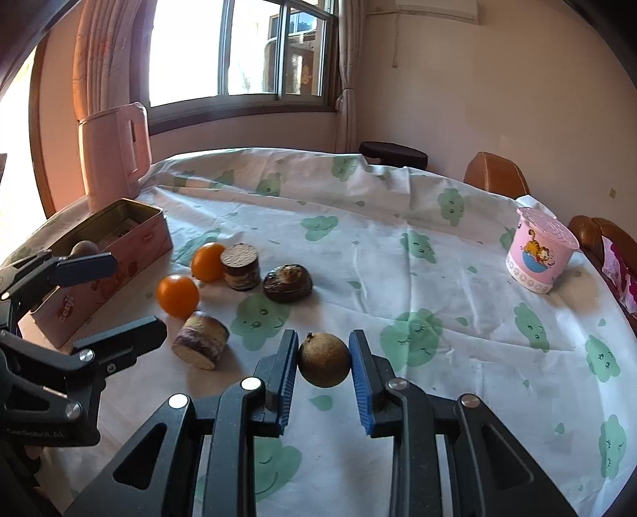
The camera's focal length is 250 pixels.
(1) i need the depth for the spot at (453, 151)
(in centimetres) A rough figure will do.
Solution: 183 centimetres.
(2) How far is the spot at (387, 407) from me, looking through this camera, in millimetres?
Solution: 70 millimetres.
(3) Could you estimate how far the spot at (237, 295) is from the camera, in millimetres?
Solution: 203 millimetres.
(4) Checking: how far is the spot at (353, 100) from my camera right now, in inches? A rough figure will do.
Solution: 73 inches.
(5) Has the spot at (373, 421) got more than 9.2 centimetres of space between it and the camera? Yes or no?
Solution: No.
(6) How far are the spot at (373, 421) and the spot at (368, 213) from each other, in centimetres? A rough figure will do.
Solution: 30 centimetres.
